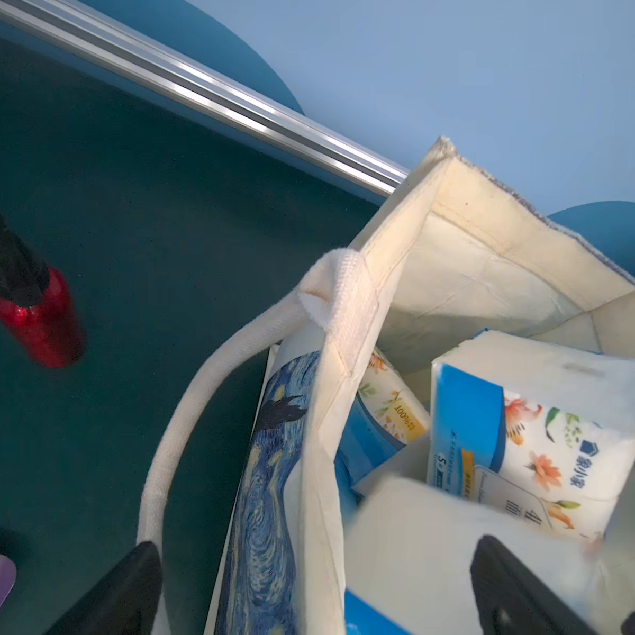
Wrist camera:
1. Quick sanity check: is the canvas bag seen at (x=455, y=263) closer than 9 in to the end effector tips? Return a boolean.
true
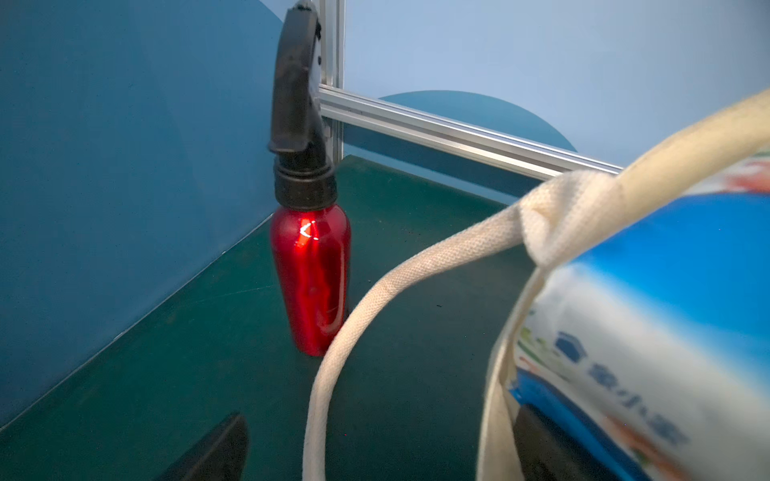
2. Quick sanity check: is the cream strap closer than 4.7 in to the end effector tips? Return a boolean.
true
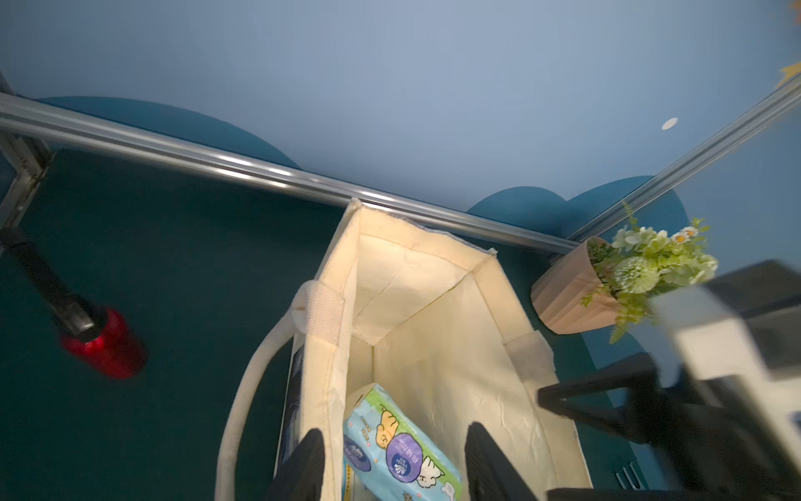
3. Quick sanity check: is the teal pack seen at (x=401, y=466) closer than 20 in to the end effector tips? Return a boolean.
true
